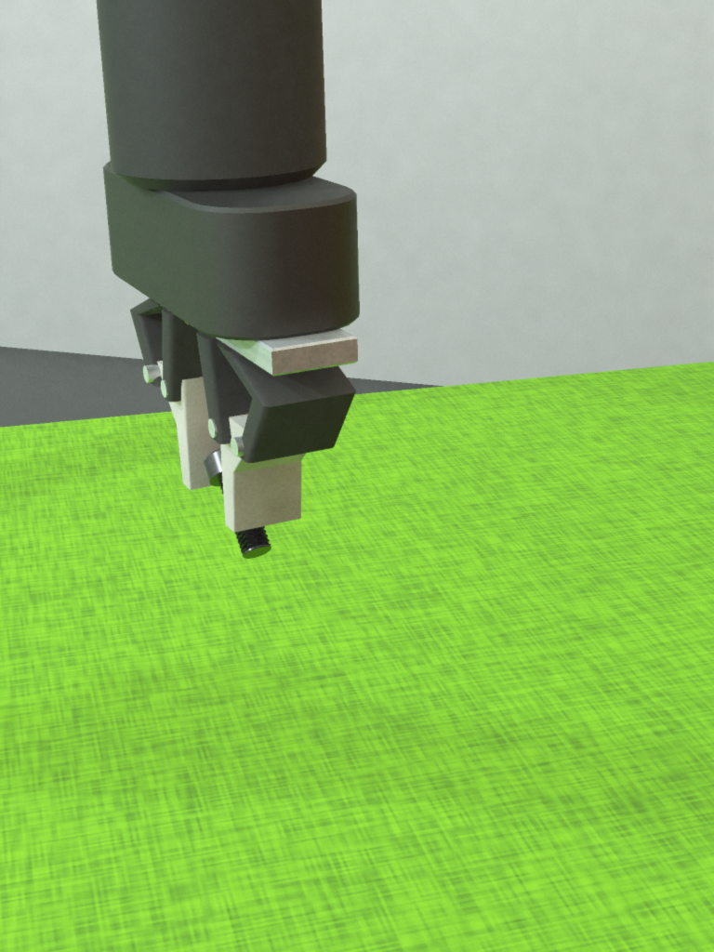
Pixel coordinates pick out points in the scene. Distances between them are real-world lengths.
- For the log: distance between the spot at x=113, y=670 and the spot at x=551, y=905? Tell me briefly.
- Approximately 0.228 meters.
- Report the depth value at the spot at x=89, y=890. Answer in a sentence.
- It's 0.462 meters away.
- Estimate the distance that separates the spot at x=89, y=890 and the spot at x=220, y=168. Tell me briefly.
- Best guess: 0.269 meters.
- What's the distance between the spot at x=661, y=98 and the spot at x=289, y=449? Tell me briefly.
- Best guess: 3.323 meters.
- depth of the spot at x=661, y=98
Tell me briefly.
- 3.408 meters, roughly.
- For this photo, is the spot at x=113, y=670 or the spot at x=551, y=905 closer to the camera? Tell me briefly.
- Should be the spot at x=551, y=905.
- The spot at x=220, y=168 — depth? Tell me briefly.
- About 0.299 meters from the camera.
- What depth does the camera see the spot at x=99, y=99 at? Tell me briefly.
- Looks like 3.824 meters.
